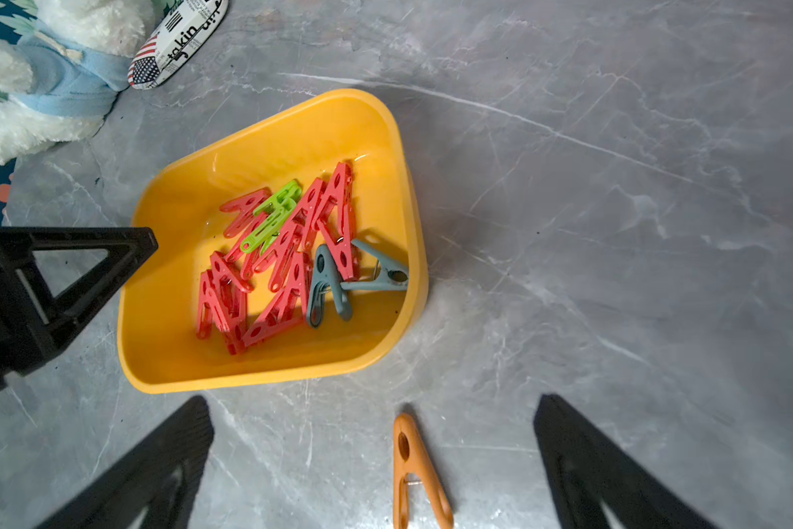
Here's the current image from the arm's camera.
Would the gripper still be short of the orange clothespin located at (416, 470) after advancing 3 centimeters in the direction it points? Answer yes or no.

Yes

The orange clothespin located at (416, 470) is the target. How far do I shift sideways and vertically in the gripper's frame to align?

Right by 3.0 centimeters; down by 11.9 centimeters

